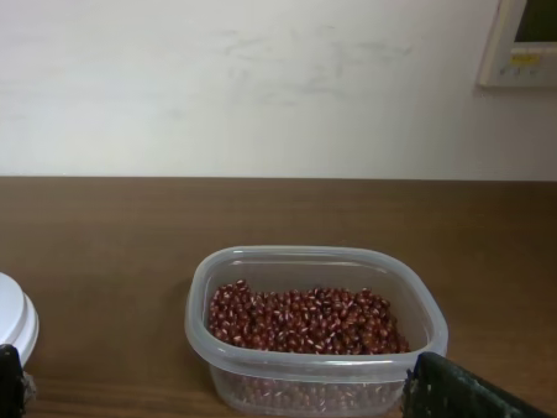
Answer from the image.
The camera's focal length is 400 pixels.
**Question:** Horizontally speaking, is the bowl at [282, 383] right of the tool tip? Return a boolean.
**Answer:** true

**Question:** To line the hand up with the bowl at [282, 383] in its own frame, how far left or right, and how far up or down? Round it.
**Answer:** right by 1 in / down by 4 in

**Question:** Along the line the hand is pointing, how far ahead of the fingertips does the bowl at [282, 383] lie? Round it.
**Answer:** 4 in

